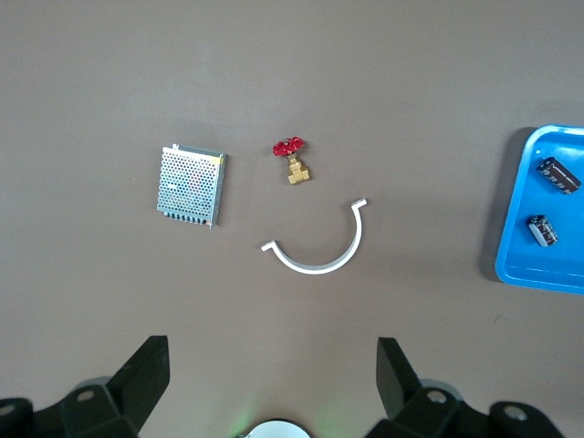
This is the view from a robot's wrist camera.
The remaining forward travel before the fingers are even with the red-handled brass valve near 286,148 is 41.4 centimeters.
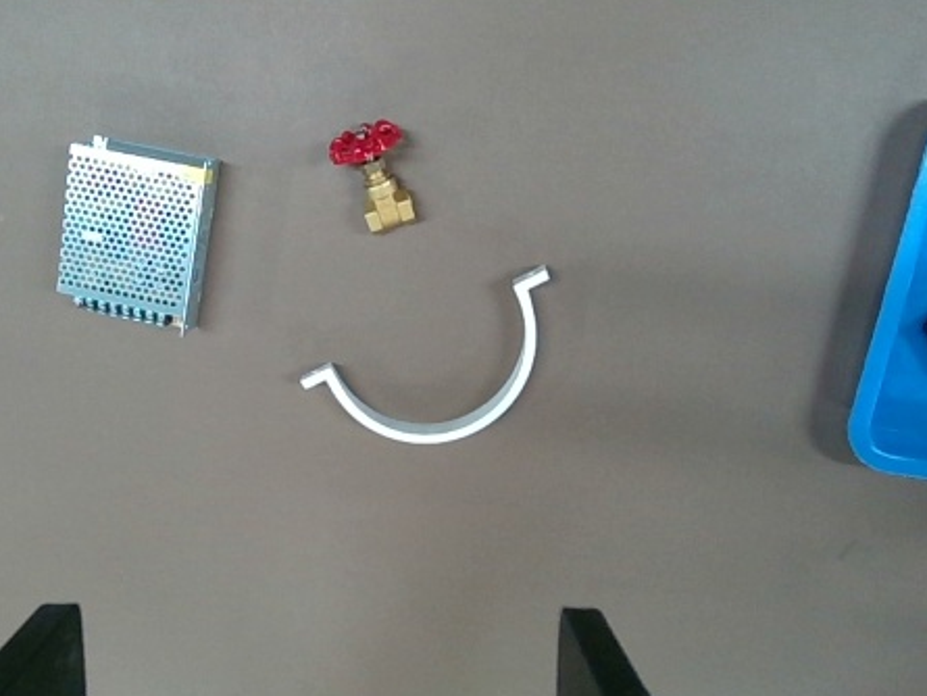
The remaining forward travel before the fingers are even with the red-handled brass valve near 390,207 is 42.1 centimeters.
